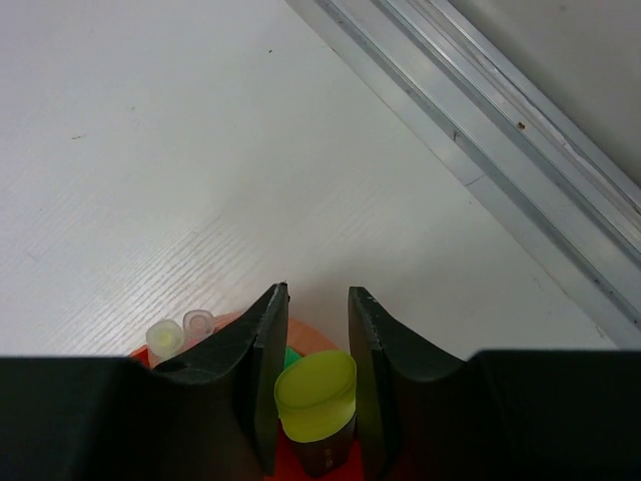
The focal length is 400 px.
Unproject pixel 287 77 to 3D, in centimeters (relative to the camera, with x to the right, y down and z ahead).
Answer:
(-2.0, -11.3, 27.5)

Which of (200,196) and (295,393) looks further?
(200,196)

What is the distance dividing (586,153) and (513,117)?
0.061m

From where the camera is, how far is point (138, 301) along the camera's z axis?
274mm

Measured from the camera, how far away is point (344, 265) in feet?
0.870

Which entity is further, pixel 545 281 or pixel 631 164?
pixel 631 164

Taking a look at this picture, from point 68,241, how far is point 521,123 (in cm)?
33.4

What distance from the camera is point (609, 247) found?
0.889ft

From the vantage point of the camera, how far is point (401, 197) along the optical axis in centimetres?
26.5

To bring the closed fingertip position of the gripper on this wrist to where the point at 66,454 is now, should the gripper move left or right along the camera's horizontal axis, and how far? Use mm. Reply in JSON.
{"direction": "left", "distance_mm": 19}

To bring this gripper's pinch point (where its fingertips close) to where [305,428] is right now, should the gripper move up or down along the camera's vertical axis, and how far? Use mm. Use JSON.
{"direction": "down", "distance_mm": 35}

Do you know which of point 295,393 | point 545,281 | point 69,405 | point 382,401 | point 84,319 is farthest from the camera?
point 84,319

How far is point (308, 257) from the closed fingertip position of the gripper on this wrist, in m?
0.118

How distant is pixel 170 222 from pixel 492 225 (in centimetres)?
21.8

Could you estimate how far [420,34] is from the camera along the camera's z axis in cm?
29.1

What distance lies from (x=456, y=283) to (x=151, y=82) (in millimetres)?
255

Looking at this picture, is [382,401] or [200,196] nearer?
[382,401]

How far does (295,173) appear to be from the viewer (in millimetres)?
271

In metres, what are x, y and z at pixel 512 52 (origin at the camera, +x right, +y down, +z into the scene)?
(0.149, -0.142, 0.297)

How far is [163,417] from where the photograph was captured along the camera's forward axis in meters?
0.042

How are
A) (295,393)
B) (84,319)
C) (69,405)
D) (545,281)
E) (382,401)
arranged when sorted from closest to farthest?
1. (69,405)
2. (382,401)
3. (295,393)
4. (545,281)
5. (84,319)

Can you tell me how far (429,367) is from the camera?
72 mm

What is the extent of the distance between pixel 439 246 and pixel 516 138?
0.101 m

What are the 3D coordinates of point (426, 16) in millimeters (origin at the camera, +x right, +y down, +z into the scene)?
(82, -167, 294)

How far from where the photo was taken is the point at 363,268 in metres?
0.264

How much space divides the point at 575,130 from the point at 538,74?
5.0cm

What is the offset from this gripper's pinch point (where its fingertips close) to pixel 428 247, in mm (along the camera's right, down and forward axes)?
(74, -15, 113)
